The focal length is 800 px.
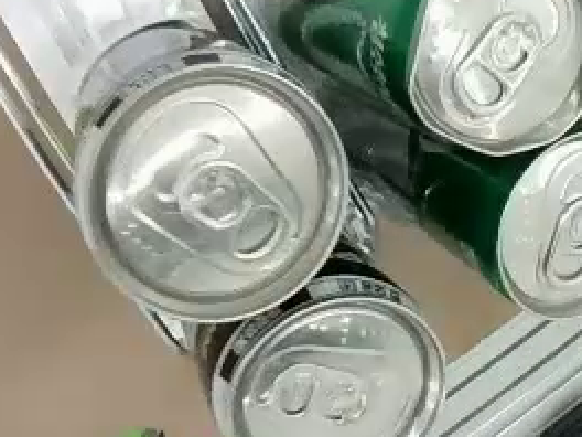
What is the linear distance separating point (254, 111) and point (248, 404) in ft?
0.216

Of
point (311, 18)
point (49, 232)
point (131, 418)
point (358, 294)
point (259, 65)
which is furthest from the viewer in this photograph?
point (131, 418)

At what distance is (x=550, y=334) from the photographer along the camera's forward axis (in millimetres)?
564

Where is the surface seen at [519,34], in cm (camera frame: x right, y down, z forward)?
(5.0, -4.1, 16.8)

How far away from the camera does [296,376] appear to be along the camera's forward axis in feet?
0.572

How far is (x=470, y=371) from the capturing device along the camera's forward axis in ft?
1.818

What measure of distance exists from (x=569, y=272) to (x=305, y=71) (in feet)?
0.383

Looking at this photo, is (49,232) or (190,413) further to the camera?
(190,413)

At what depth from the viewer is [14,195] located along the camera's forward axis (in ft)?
0.951

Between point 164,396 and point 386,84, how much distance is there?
202 mm

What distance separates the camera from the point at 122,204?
6.06 inches

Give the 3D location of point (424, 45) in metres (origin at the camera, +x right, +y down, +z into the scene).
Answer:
(0.028, -0.037, 0.166)

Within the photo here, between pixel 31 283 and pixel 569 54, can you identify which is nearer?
pixel 569 54

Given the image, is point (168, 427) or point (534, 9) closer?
point (534, 9)

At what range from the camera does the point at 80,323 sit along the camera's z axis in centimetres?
31.2

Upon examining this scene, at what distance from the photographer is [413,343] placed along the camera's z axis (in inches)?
7.07

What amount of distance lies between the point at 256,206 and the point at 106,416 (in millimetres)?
203

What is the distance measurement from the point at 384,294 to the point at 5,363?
0.196 meters

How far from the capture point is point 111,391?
325 millimetres

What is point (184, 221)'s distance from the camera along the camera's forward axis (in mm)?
156

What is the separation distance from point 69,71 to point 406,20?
151 mm

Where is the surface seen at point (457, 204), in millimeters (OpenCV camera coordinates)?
(43, -4, 203)

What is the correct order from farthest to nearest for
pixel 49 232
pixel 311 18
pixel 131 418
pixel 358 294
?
pixel 131 418, pixel 49 232, pixel 311 18, pixel 358 294
